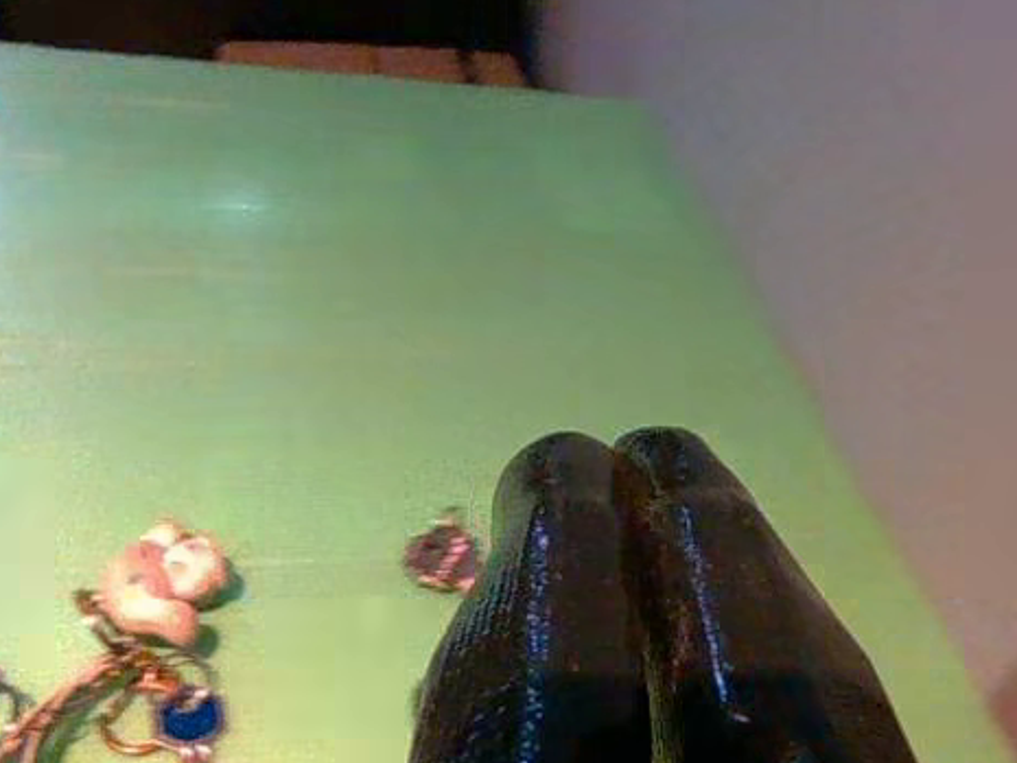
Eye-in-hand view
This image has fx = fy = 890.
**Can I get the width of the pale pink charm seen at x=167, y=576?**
about 1.3 inches

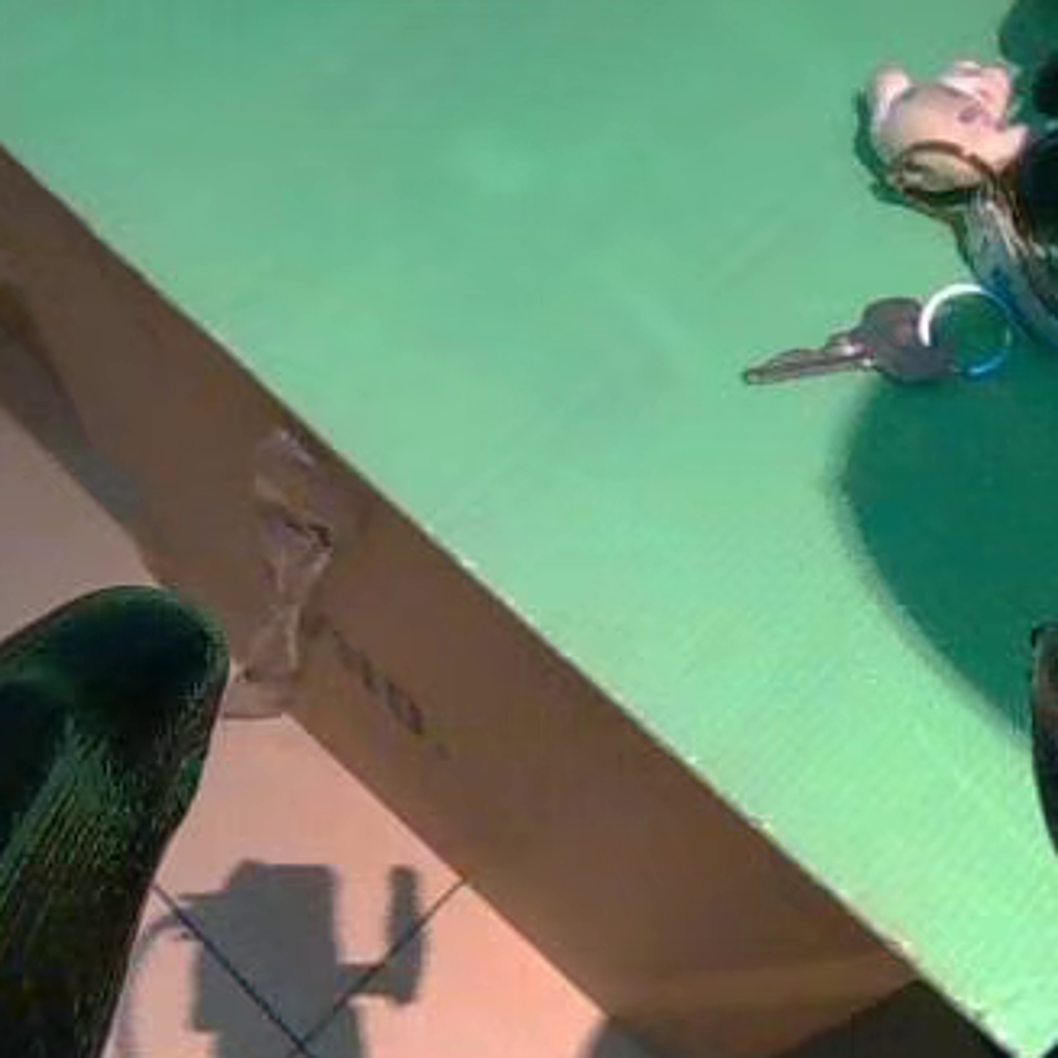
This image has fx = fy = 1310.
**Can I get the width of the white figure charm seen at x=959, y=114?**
about 1.4 inches

